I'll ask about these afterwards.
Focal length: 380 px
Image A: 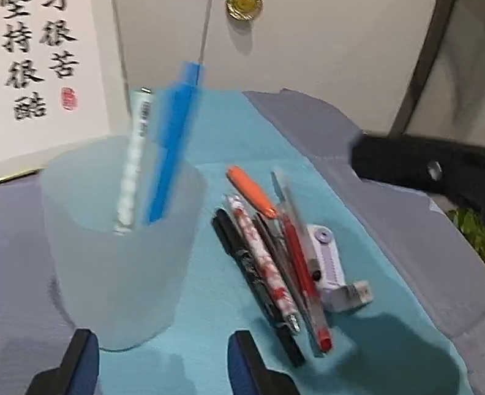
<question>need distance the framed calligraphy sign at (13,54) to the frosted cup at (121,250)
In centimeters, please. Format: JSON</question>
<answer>{"result_cm": 23.2}</answer>
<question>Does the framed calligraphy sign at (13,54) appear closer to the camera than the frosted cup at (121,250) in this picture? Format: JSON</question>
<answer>{"result": false}</answer>
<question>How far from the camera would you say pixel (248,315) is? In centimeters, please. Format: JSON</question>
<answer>{"result_cm": 23.3}</answer>
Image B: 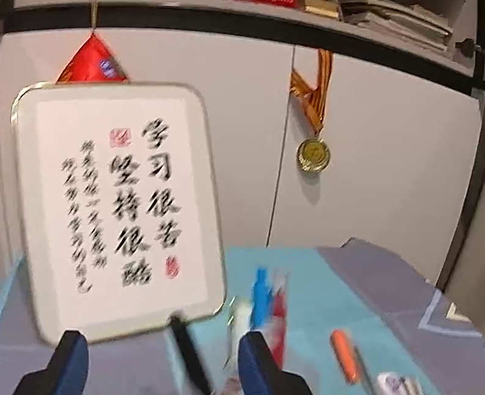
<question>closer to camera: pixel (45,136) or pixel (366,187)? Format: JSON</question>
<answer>{"result": "pixel (45,136)"}</answer>
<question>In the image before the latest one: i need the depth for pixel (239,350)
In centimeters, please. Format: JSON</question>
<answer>{"result_cm": 10.7}</answer>
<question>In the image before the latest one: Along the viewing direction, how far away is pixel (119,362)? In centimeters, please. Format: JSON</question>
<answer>{"result_cm": 18.4}</answer>
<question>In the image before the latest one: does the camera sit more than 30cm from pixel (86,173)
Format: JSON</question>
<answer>{"result": false}</answer>
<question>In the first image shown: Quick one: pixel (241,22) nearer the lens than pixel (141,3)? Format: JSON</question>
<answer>{"result": false}</answer>
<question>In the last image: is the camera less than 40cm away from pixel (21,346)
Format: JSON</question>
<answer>{"result": true}</answer>
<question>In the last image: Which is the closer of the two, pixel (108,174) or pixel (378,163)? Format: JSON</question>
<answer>{"result": "pixel (108,174)"}</answer>
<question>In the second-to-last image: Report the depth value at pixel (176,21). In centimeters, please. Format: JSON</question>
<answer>{"result_cm": 60.1}</answer>
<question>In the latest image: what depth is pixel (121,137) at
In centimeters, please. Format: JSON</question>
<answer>{"result_cm": 33.7}</answer>
